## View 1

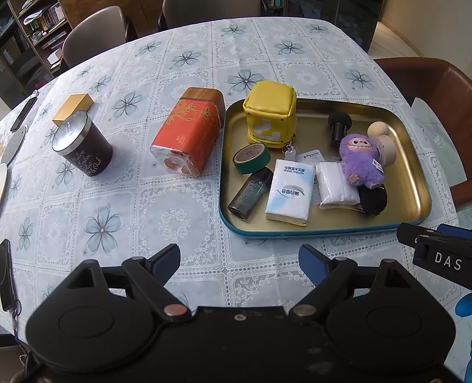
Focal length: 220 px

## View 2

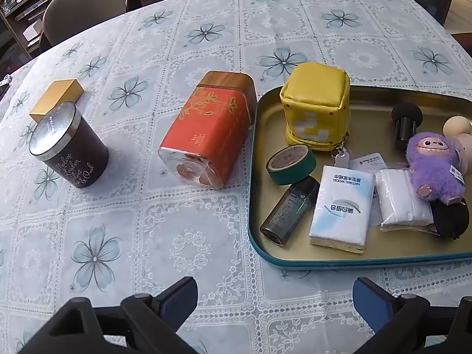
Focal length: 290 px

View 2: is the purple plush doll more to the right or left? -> right
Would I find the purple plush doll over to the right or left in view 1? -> right
